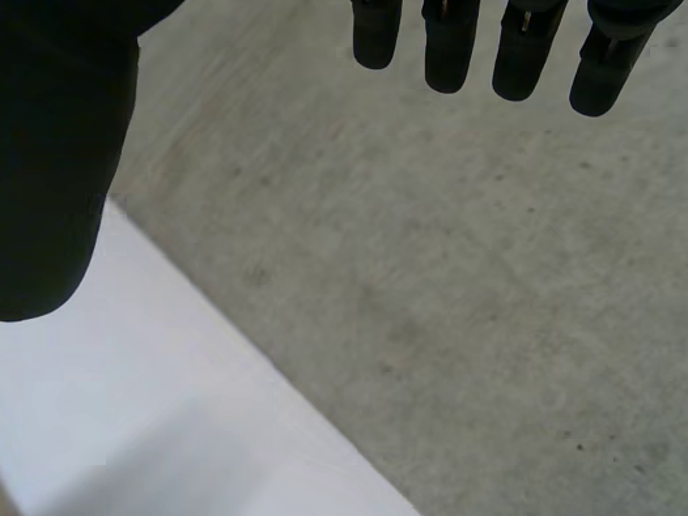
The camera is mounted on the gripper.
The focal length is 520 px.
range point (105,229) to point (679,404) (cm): 71.4
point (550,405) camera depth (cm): 61.7
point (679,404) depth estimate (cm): 58.8
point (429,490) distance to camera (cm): 65.8
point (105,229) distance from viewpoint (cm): 62.9
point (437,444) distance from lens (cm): 64.9
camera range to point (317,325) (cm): 66.5
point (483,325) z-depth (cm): 62.3
